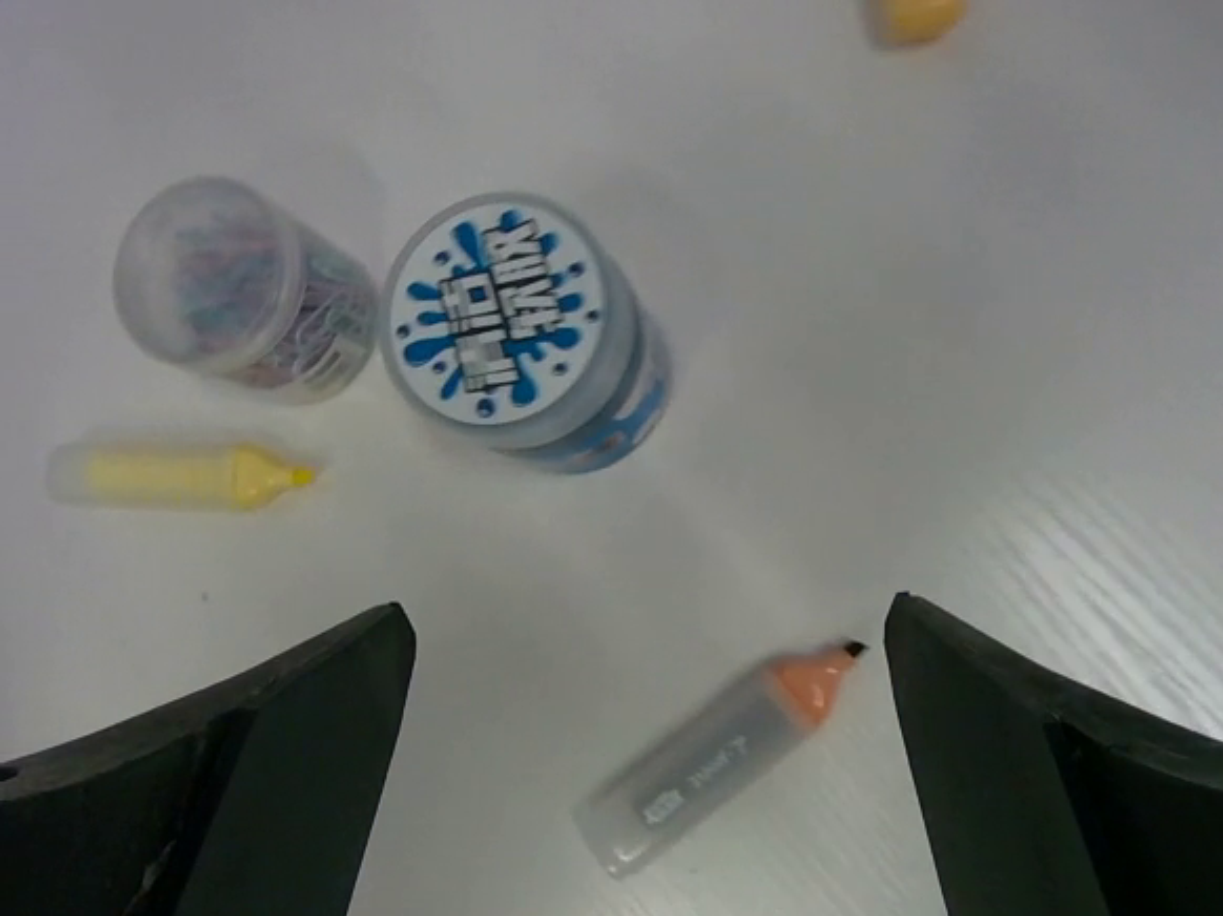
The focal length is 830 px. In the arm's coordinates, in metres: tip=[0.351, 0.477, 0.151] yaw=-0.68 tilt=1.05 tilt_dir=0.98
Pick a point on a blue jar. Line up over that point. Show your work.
Blue jar: pixel (520, 341)
Going straight down, the gripper lands at: (721, 631)
Error right in the picture ≈ -0.041 m
Error up in the picture ≈ 0.071 m
Picture right, in the arm's axes = (cos(yaw), sin(yaw)) = (cos(-0.68), sin(-0.68)) = (0.778, -0.629)
Picture up, in the arm's axes = (-sin(yaw), cos(yaw)) = (0.629, 0.778)
Move = error right × picture right + error up × picture up = -0.041 × (0.778, -0.629) + 0.071 × (0.629, 0.778) = (0.013, 0.081) m
New position = tip + move = (0.351, 0.477) + (0.013, 0.081) = (0.364, 0.558) m
Length of the move = √(0.013² + 0.081²) = 0.082 m
Lined up already (within 0.02 m)? 0.082 ≥ 0.02, so no
